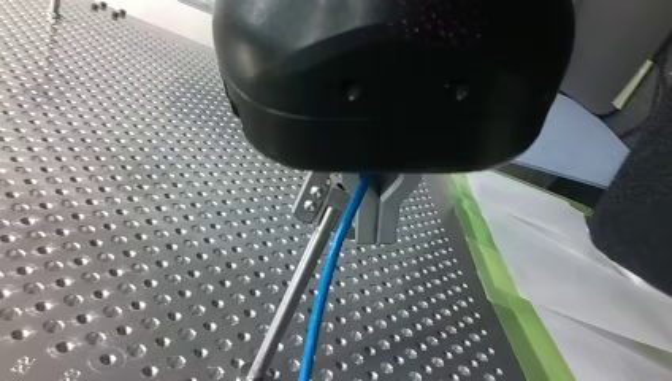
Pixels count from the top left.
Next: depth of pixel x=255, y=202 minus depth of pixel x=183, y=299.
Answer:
roughly 13.0 cm
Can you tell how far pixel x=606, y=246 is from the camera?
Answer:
roughly 78.3 cm
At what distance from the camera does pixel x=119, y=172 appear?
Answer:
roughly 37.0 cm
